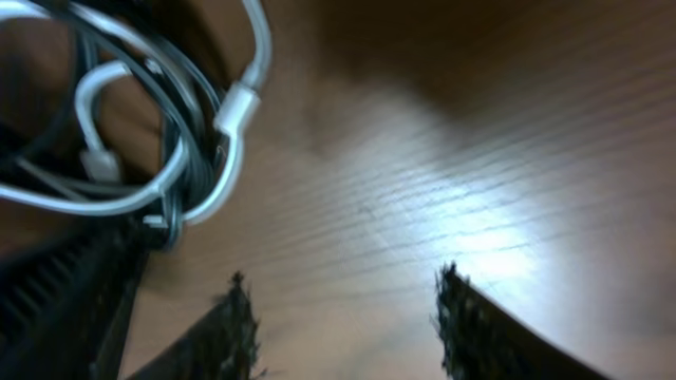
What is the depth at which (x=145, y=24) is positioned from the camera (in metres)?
0.120

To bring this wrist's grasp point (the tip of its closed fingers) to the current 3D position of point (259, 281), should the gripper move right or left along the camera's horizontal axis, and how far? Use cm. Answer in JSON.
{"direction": "left", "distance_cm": 3.8}

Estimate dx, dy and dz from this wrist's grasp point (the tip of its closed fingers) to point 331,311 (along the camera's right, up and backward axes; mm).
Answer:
(-2, -27, -76)

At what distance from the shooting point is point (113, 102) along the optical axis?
0.145m

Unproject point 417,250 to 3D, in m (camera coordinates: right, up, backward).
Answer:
(0.034, -0.026, -0.141)

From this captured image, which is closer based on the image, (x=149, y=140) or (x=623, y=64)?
(x=623, y=64)

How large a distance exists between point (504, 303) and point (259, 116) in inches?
4.96

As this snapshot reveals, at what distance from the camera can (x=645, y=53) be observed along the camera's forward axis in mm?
94

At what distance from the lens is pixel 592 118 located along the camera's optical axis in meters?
0.104

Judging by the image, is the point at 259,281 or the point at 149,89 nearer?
the point at 149,89

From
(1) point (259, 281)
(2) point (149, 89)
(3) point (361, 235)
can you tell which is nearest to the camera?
(2) point (149, 89)

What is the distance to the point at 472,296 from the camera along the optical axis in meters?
0.077

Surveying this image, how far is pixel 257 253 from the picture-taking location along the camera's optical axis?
16.5 cm

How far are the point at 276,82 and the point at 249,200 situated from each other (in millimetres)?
54

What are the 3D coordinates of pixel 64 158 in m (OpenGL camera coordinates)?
(-0.130, 0.014, -0.164)

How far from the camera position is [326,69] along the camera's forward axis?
117 mm

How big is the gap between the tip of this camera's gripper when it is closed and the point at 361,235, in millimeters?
54

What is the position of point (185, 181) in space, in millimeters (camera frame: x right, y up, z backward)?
(-64, 3, -146)

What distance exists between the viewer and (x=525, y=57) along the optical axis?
0.332 feet

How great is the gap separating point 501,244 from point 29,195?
8.22 inches

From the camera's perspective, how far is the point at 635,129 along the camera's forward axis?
0.103m

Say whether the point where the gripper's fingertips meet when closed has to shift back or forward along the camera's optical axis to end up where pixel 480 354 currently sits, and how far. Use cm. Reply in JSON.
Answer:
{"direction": "back", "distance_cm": 3.0}

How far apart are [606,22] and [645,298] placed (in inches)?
3.99

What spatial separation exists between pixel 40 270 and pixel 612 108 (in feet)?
0.707

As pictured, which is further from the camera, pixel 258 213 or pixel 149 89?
pixel 258 213

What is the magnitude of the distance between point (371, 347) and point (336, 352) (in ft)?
0.067

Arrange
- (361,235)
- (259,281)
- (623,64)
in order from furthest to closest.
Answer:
1. (259,281)
2. (361,235)
3. (623,64)
